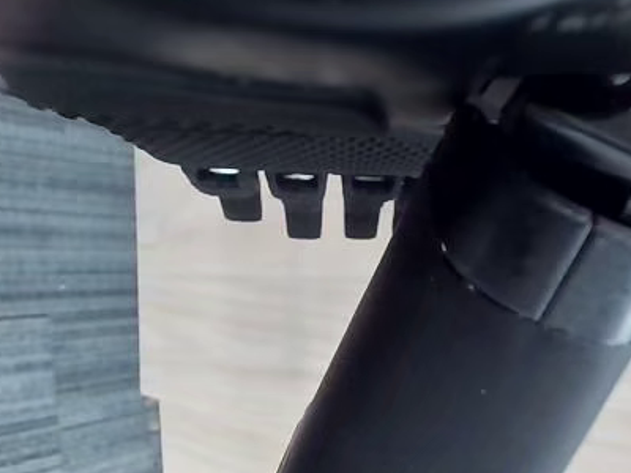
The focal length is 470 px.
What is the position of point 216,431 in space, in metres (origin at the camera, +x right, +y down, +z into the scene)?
(-0.115, 0.225, 0.533)

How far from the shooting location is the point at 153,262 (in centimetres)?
64.1

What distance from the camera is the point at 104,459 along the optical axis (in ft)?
1.993

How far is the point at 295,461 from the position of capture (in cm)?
6.1

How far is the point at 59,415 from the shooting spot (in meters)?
0.585

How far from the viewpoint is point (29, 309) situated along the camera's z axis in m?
0.588

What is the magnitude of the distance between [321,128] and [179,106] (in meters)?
0.019

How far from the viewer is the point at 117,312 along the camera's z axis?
64.7 cm

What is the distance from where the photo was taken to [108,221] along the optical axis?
65.8 cm

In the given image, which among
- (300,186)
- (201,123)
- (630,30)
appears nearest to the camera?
(630,30)

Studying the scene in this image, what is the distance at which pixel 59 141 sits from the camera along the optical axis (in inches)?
25.13

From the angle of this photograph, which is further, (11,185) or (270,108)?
(11,185)

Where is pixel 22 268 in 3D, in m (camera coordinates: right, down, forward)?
(-0.334, 0.042, 0.590)

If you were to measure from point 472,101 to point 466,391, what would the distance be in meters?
0.033

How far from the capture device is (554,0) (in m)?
0.042

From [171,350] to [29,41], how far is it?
23.51 inches

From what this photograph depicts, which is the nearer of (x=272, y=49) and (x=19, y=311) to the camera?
(x=272, y=49)

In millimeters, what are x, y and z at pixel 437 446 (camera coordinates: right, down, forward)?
(13, 24, 49)

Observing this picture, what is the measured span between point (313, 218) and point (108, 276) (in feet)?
1.815

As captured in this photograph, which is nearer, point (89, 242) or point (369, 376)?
point (369, 376)

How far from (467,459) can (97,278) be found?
0.659m

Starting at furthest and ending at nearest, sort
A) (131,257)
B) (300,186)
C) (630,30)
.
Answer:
(131,257) → (300,186) → (630,30)

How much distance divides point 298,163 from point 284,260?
1.132 ft
